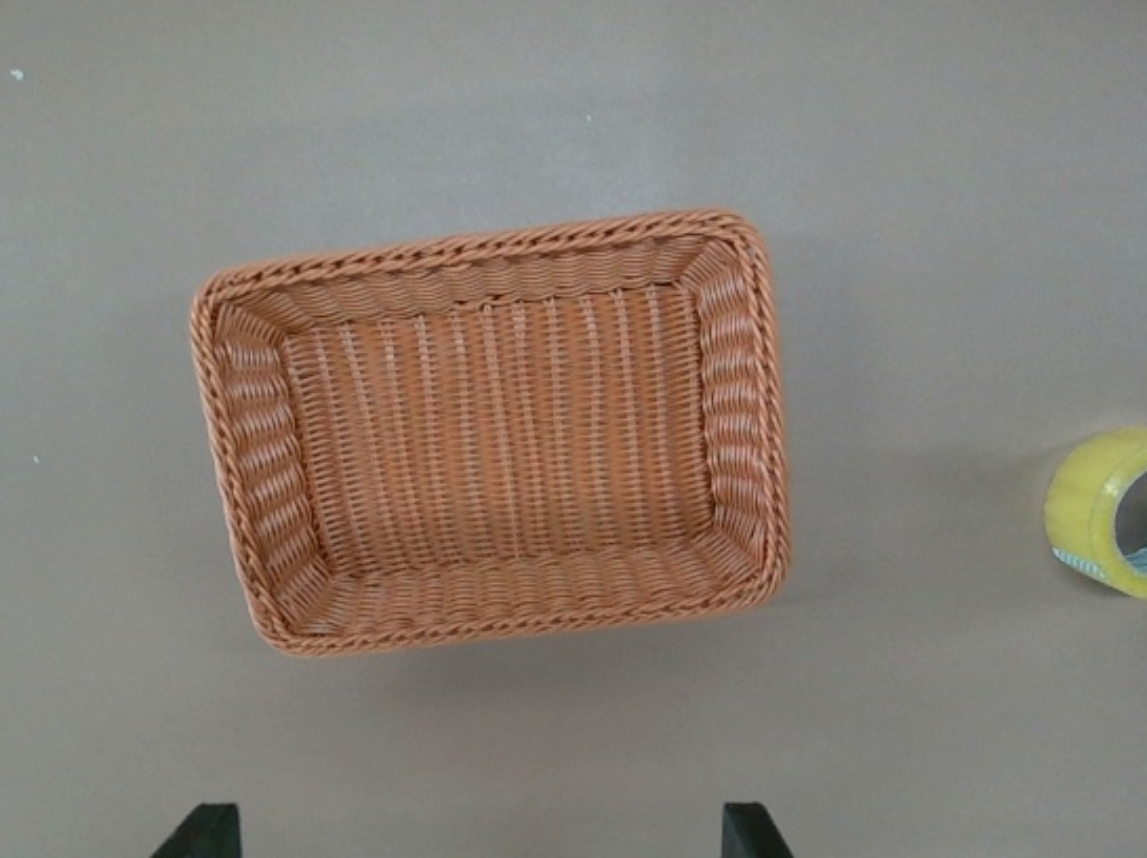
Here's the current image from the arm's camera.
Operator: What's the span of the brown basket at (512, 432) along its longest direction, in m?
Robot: 0.341 m.
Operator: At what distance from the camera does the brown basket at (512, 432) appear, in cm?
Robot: 54.7 cm.
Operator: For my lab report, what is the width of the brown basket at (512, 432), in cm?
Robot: 24.1 cm.
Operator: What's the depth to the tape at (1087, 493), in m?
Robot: 0.531 m.
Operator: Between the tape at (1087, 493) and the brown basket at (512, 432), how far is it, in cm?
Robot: 38.0 cm.
